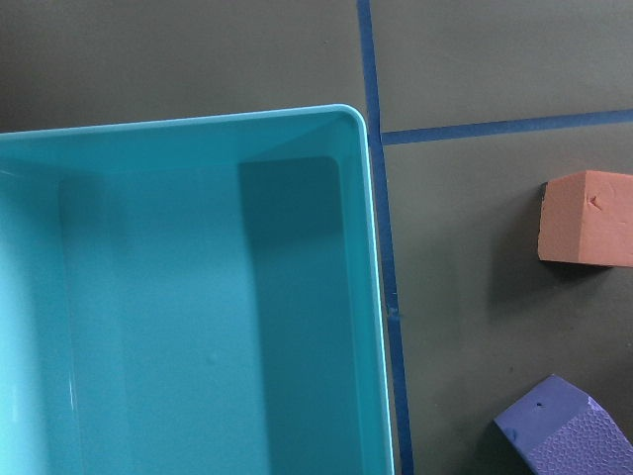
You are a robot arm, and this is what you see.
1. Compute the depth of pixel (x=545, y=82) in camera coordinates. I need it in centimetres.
~35.9 centimetres
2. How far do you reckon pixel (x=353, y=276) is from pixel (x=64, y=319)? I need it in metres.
~0.225 metres
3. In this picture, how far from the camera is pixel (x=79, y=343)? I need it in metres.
~0.358 metres
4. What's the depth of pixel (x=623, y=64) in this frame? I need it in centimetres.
~35.9 centimetres
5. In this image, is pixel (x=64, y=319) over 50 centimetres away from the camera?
No
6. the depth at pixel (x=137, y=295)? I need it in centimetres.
~35.8 centimetres
